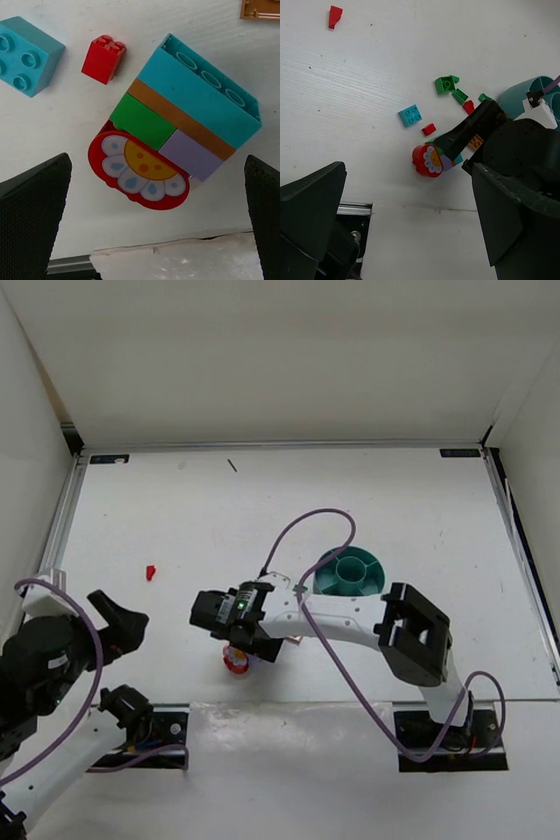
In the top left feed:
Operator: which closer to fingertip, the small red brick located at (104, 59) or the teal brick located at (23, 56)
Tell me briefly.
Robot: The nearer one: the small red brick.
